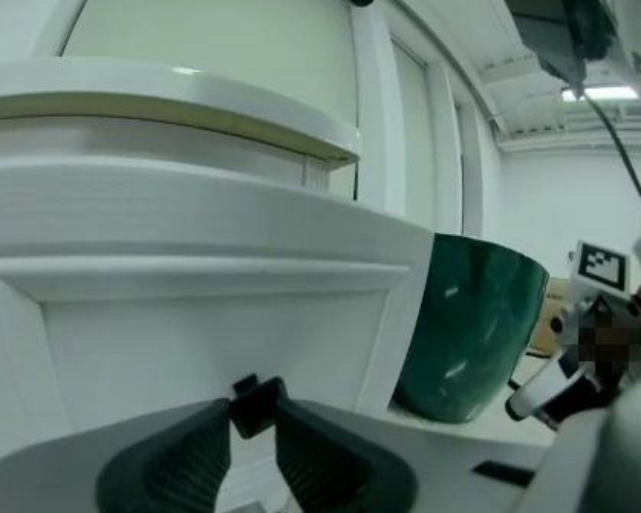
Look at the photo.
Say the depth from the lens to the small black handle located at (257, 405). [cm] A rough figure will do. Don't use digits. Ten centimetres.
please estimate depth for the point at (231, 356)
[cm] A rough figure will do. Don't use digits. Ten centimetres.
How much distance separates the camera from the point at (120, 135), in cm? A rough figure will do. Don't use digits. Seventeen centimetres.
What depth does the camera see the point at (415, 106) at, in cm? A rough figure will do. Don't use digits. One hundred eighty-two centimetres.
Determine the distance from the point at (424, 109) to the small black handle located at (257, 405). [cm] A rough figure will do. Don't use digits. Two hundred forty-nine centimetres.
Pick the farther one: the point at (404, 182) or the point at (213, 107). The point at (404, 182).
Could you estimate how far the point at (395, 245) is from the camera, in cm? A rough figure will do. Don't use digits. Sixteen centimetres.
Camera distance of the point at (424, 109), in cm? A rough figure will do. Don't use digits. One hundred ninety-three centimetres.
